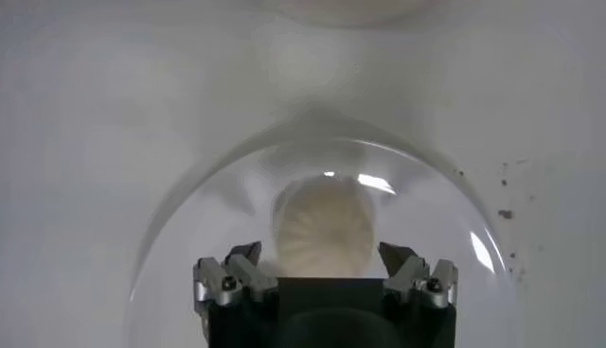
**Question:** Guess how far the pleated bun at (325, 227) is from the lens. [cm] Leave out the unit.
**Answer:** 26.8

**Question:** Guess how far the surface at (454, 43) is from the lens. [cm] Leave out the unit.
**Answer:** 28.9

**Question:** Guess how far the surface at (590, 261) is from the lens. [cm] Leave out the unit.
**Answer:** 29.2

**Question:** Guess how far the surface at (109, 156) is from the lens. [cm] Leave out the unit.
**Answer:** 25.7

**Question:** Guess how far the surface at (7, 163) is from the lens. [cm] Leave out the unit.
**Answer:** 25.0

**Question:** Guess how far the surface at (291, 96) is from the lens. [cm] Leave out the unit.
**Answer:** 27.2

